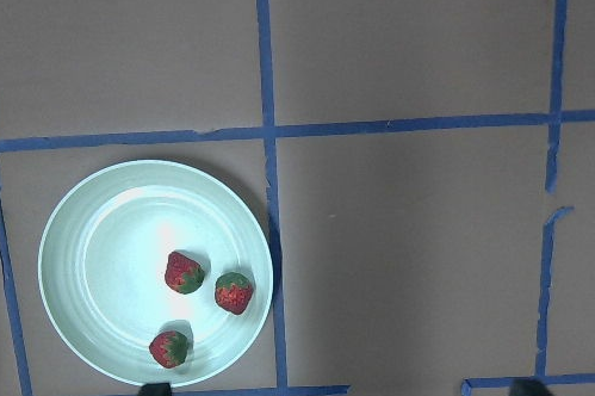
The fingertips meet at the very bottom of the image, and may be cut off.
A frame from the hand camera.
1. Exercise: find the lateral displacement from the fingertips to the pale mint plate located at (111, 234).
180 mm left.
2. How far forward of the tool tip is the pale mint plate, along the tool axis?
321 mm.
